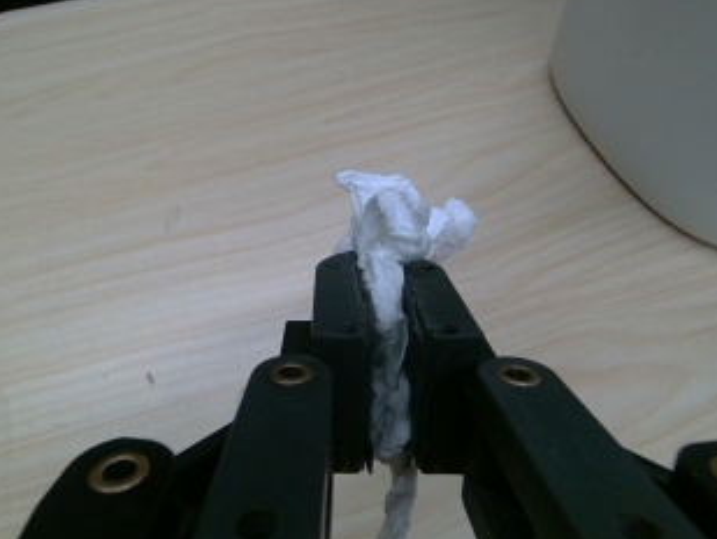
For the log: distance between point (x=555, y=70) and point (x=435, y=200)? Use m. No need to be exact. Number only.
0.11
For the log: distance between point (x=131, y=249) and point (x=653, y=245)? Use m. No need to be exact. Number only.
0.25
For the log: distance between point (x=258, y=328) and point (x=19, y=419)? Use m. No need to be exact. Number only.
0.10
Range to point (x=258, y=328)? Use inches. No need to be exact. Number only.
8
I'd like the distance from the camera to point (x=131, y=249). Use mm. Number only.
234
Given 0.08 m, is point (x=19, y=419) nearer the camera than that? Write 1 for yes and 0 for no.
0
